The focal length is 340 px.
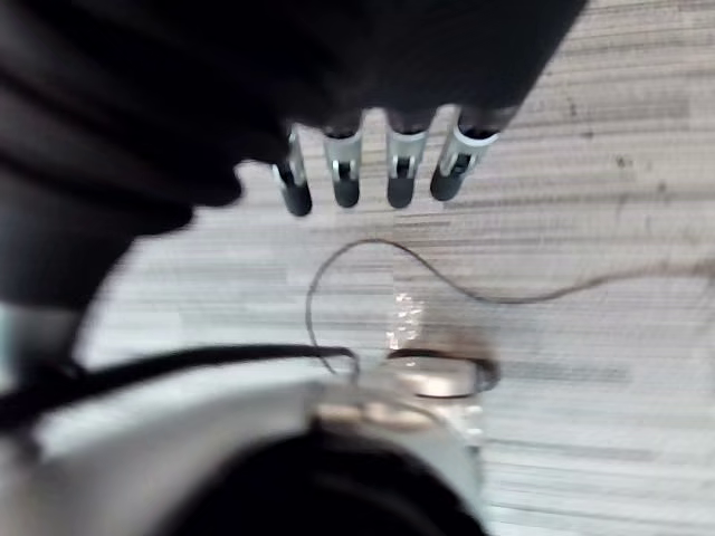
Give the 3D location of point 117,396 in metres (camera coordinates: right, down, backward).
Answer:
(-0.207, 0.104, -0.304)

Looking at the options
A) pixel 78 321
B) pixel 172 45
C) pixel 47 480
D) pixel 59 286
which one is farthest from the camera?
pixel 47 480

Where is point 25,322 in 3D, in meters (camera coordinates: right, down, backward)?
(-0.142, 0.018, -0.148)

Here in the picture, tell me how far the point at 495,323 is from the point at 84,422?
1.883 feet

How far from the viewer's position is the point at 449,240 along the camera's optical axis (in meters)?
0.601

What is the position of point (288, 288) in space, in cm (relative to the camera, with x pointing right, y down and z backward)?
(-12.0, 1.5, -68.8)

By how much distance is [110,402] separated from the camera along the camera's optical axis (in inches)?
11.46

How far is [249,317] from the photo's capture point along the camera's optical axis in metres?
0.721

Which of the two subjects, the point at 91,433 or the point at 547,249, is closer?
the point at 91,433

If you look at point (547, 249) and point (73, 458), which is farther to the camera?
point (547, 249)

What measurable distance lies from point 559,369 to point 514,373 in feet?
0.234

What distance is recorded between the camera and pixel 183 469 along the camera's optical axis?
0.244 m

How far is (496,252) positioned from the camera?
585 mm

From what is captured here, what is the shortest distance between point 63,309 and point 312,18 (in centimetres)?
10.4

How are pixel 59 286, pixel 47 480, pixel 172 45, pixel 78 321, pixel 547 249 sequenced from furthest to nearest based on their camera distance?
pixel 547 249 → pixel 47 480 → pixel 78 321 → pixel 59 286 → pixel 172 45

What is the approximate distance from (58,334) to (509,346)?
611mm

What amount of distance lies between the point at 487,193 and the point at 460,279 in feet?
0.503

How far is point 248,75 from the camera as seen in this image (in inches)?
1.84

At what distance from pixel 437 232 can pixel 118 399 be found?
50.9cm

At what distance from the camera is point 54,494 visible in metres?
0.209

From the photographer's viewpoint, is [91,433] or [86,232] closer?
[86,232]

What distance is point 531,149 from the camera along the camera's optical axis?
54.2cm

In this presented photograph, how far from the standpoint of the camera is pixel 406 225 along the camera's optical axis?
61.1 cm
